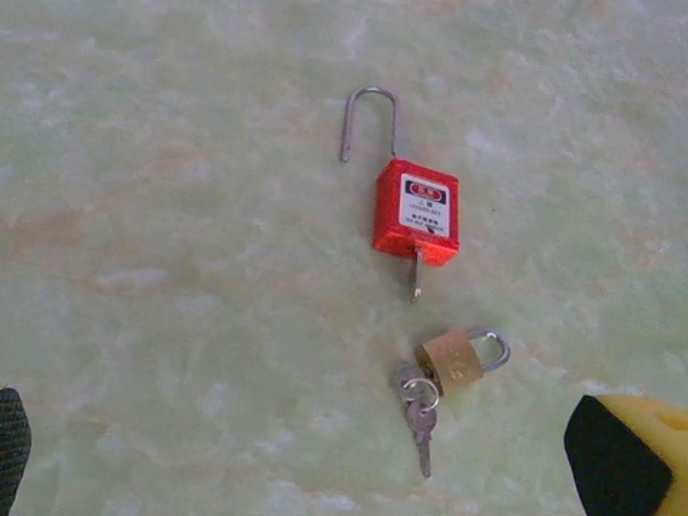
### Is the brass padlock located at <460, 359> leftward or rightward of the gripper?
right

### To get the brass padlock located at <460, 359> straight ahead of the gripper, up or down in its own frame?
down

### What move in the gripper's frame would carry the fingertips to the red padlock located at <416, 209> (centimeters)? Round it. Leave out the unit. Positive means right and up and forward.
[6, -6, 18]

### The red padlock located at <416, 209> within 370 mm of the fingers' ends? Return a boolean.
true

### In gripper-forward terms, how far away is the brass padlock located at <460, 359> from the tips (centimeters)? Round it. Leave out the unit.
13

